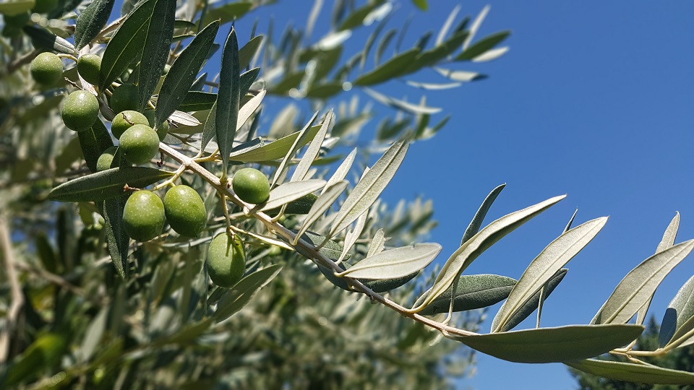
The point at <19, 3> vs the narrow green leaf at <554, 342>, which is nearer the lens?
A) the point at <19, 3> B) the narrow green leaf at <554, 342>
B
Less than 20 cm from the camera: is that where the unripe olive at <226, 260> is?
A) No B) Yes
A
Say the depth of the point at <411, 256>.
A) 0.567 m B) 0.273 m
B
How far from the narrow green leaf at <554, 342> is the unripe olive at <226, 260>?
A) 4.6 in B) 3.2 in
A
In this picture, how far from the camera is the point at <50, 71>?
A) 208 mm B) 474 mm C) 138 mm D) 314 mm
D
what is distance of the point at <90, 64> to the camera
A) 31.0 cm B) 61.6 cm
A
